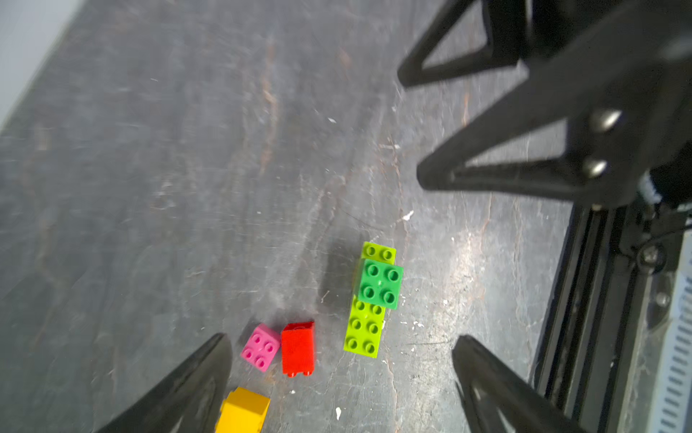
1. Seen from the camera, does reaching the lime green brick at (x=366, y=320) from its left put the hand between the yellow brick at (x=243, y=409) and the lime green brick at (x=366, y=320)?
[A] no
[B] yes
[B] yes
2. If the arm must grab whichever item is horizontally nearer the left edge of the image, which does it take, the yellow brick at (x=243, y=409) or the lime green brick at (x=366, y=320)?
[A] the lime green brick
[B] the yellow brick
[B] the yellow brick
